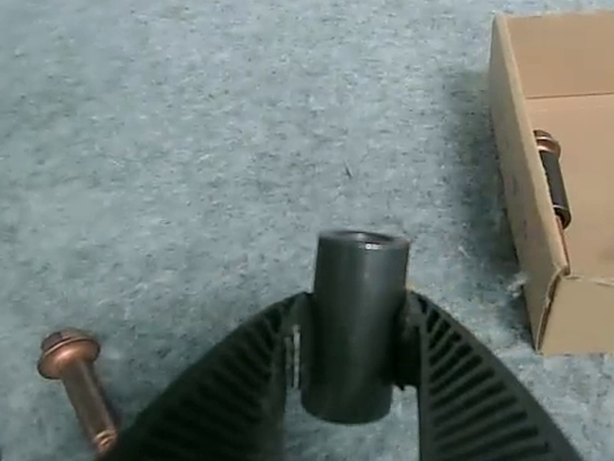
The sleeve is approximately 1.8 centimeters in width.
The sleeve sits 11.4 centimeters from the camera.
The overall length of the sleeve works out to 3.7 centimeters.
